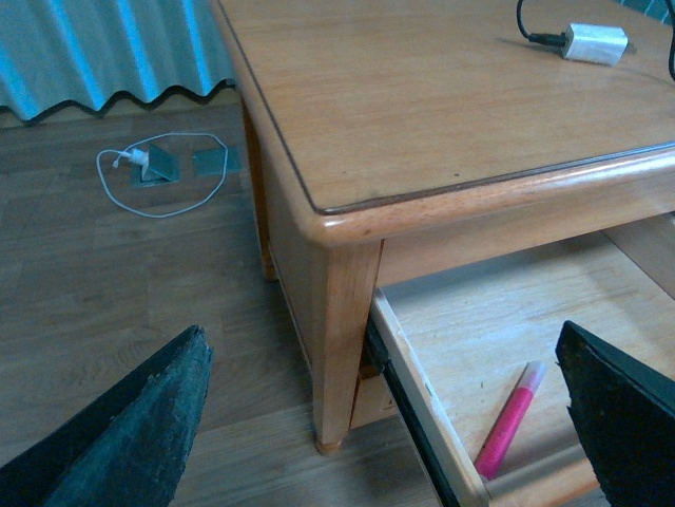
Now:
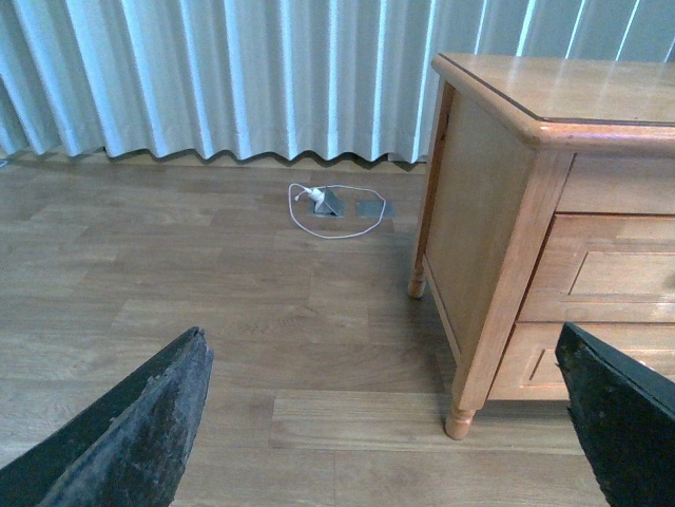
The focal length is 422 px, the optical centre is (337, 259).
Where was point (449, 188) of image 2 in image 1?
[269, 187]
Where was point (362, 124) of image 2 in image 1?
[179, 49]
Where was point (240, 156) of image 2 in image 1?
[24, 114]
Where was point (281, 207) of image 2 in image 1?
[96, 181]
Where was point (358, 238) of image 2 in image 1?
[199, 209]
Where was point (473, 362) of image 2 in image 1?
[323, 416]
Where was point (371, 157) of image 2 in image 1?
[204, 91]
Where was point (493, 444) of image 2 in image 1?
[368, 449]
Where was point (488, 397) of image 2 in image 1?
[351, 427]
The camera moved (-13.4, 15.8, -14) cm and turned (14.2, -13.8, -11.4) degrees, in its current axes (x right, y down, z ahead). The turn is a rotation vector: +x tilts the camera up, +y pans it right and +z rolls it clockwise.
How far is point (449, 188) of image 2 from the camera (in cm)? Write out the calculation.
Match in image 1: (269, 187)
Lens distortion: small
With the camera's turn undone = (269, 187) rotated by (-14.2, 13.8, 11.4) degrees = (376, 291)
Disparity in y = 291 − 188 = 103 px
Pixels from centre = 291 − 259 = 32 px
Depth = (focal length × move down − pixels from centre × move ahead) ÷ disparity = (422 × 15.8 − 32 × (-14)) ÷ 103 = (6667.6 − (-448)) ÷ 103 = 7115.6 ÷ 103 = 69.1 cm
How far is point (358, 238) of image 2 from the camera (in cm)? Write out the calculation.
Match in image 1: (199, 209)
Lens distortion: small
With the camera's turn undone = (199, 209) rotated by (-14.2, 13.8, 11.4) degrees = (307, 299)
Disparity in y = 299 − 238 = 61 px
Pixels from centre = 299 − 259 = 40 px
Depth = (focal length × move down − pixels from centre × move ahead) ÷ disparity = (422 × 15.8 − 40 × (-14)) ÷ 61 = (6667.6 − (-560)) ÷ 61 = 7227.6 ÷ 61 = 118.5 cm
